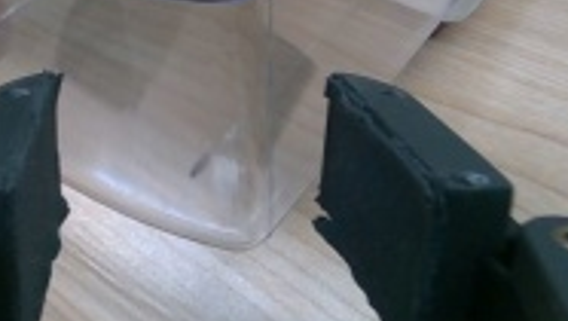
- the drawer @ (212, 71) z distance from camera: 8 centimeters.
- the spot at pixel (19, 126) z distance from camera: 7 centimeters.
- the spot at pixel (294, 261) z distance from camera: 15 centimeters.
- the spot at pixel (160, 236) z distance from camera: 15 centimeters.
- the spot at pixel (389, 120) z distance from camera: 8 centimeters.
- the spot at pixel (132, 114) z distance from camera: 9 centimeters.
